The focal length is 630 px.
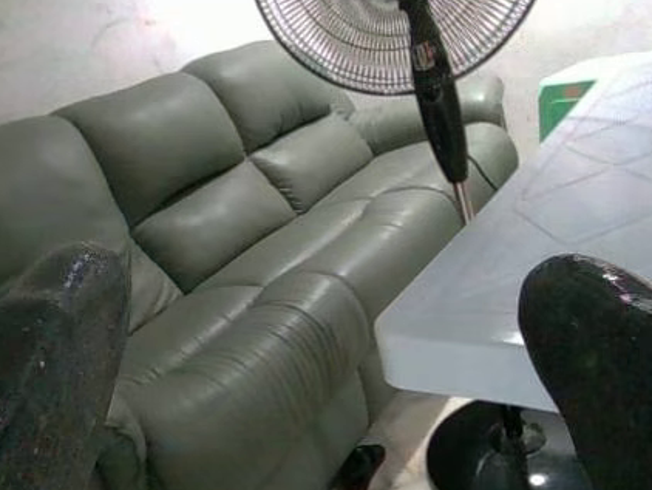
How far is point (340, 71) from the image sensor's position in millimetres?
942

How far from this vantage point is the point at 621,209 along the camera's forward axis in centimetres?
50.5

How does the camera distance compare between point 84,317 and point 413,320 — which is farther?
point 413,320

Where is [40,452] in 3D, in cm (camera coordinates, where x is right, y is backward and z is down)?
(-3.0, -6.5, 2.2)

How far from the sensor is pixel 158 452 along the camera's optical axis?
89.5cm

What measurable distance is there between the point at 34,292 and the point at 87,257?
0.047 feet

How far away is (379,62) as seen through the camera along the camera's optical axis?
3.122ft

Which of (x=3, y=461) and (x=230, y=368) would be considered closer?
(x=3, y=461)

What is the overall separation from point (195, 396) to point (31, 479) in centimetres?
95.5

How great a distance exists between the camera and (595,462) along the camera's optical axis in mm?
87

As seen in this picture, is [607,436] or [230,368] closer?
[607,436]

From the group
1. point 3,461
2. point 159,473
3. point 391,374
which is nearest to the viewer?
point 3,461

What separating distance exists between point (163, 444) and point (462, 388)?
2.062 ft

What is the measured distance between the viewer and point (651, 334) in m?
0.078

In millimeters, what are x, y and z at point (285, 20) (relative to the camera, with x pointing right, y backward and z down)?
(-62, -920, -333)

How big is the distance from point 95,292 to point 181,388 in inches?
37.60

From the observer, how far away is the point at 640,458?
0.077 meters

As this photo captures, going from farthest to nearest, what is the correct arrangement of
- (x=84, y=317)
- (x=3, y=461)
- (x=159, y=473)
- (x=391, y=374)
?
(x=159, y=473), (x=391, y=374), (x=84, y=317), (x=3, y=461)

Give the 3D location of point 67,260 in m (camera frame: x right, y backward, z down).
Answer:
(-0.036, -0.086, 0.002)

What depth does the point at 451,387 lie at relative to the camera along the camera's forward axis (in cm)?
40.3

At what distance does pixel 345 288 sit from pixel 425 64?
0.495 meters

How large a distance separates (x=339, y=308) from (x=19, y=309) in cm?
116.2

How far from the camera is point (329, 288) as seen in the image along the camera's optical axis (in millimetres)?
1261
